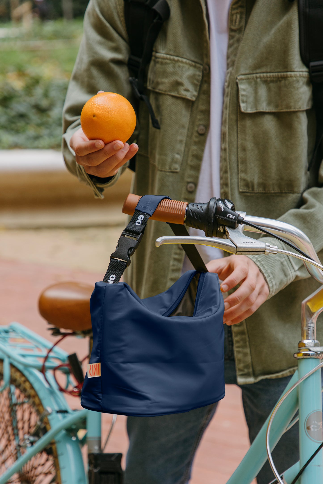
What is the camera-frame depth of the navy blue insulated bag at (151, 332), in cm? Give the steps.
Edge pixels: (153, 195), (151, 415)
Real span across the line of sight ≈ 32.8 cm
Span in the image = √((153 - 151)² + (415 - 195)²) = 220 px
Focal length ≈ 1240 px
Distance from the camera = focal length × real span / span in the image = 1240 × 32.8 / 220 = 184.9 cm
